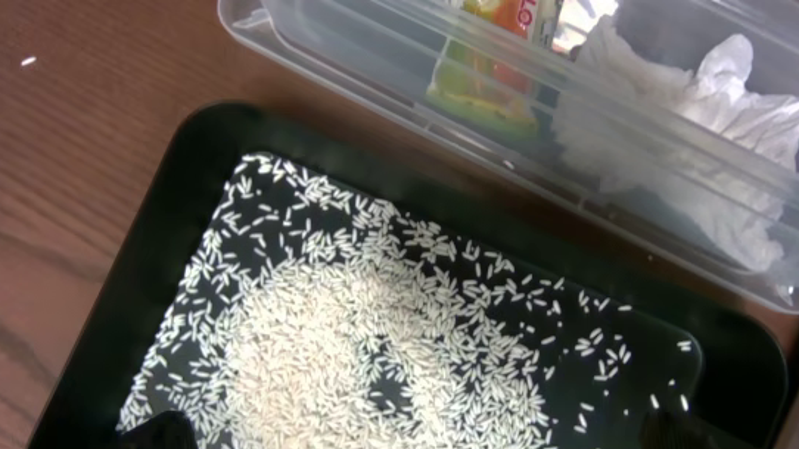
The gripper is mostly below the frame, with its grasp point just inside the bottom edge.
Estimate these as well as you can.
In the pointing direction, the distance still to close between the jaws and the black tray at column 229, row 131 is 6.0 inches.
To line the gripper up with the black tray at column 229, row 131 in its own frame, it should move 3.3 inches left and 1.2 inches up.
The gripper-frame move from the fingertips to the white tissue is 5.8 inches right, 1.5 inches up and 5.4 inches forward.
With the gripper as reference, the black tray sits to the left.
